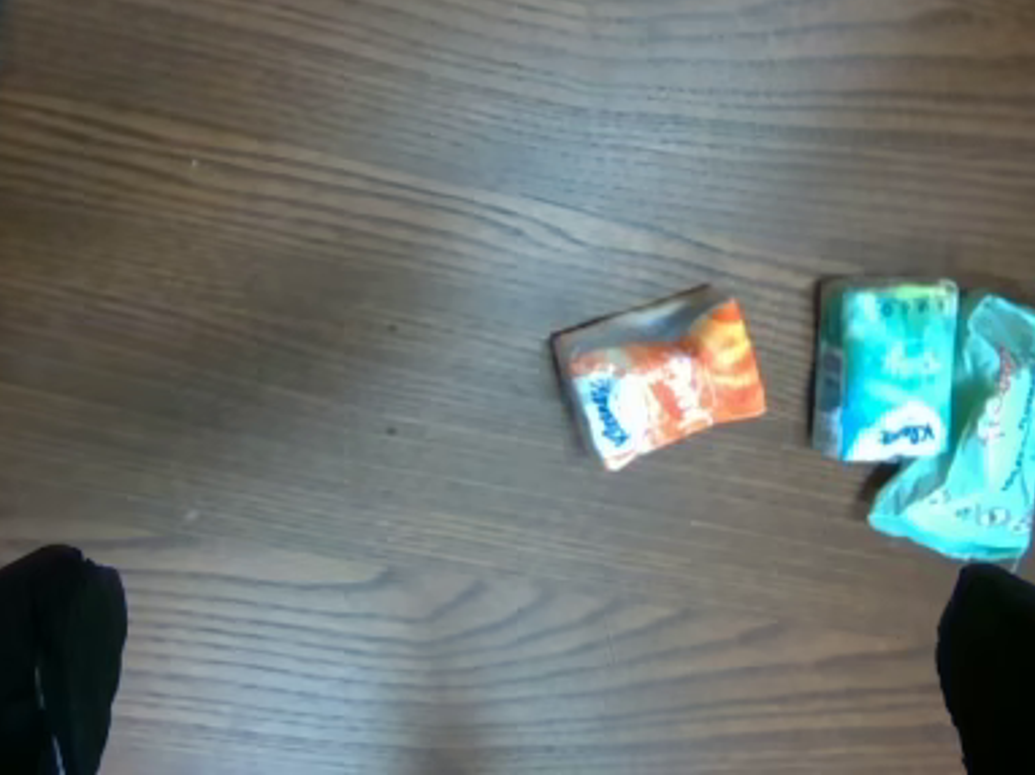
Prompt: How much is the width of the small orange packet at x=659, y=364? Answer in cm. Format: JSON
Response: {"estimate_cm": 7.5}

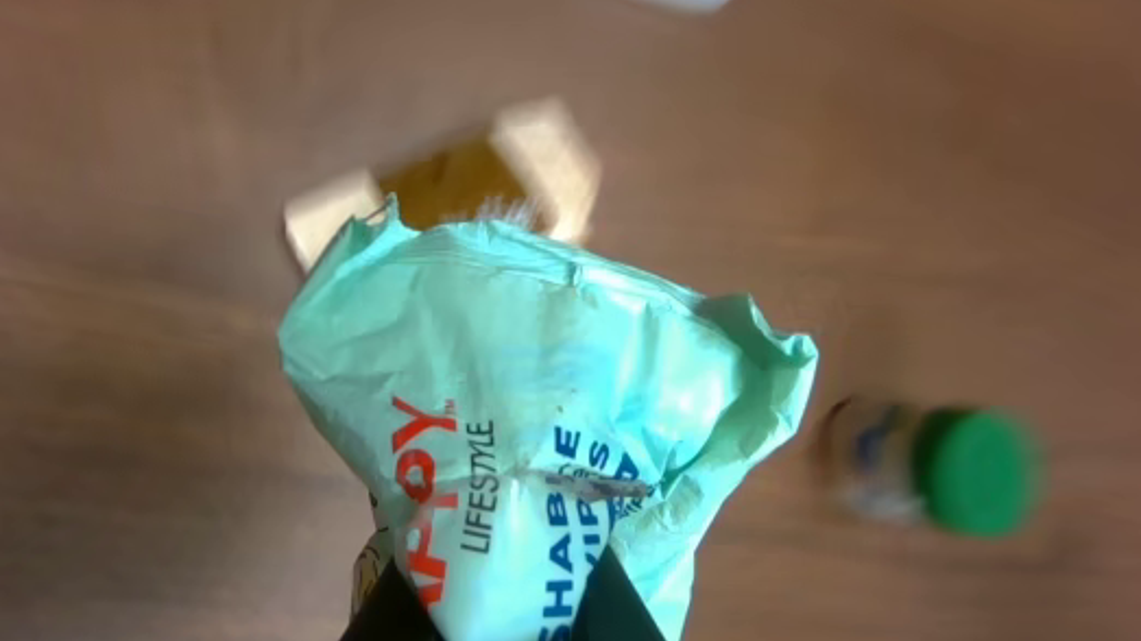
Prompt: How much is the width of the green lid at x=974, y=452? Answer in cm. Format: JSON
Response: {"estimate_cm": 5.9}

